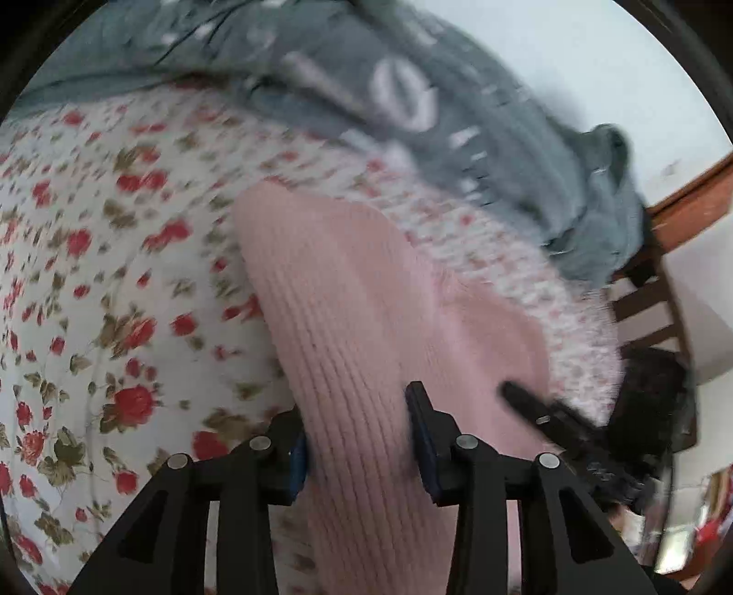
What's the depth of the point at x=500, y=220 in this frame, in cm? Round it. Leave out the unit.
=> 40
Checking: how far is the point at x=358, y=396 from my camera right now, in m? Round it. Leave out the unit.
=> 0.09
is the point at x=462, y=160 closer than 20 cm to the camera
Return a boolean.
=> false
